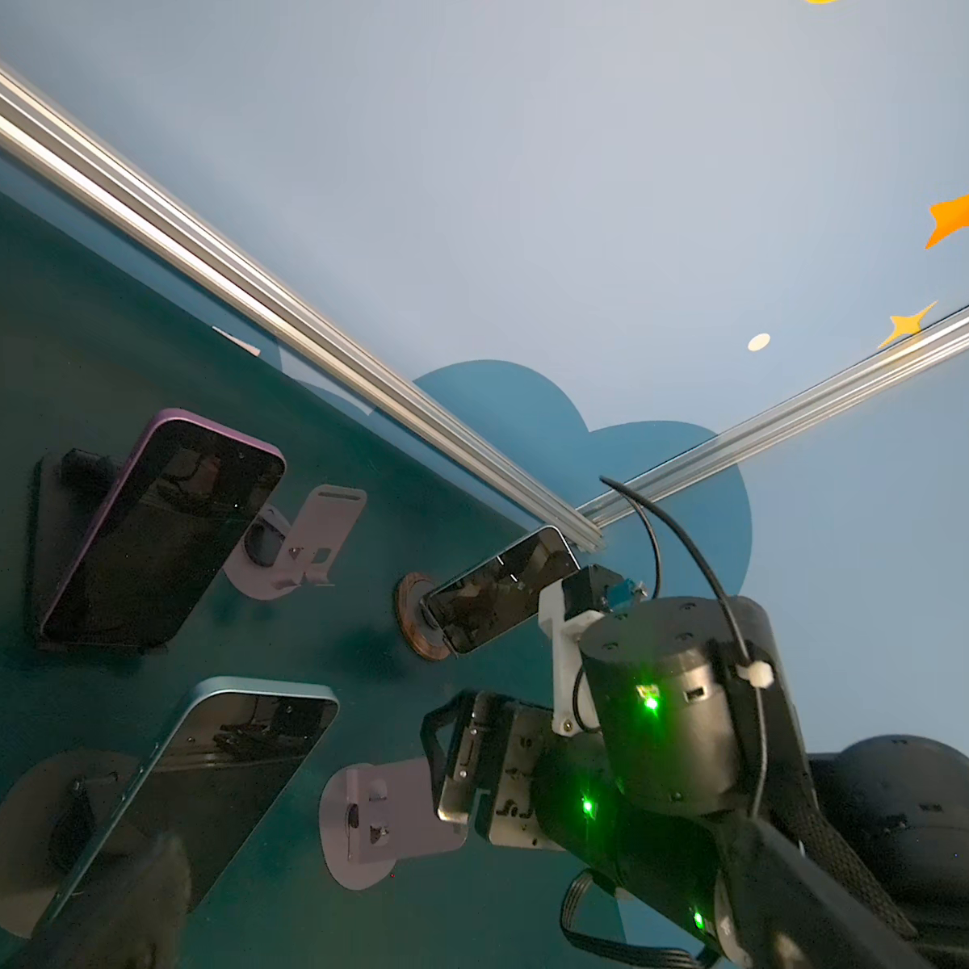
From the image, the width of the purple phone near <200, 476> is estimated at 70 millimetres.
In terms of distance to the camera, between the blue-rimmed phone near <243, 731> and the purple phone near <200, 476> the larger belongs to the purple phone.
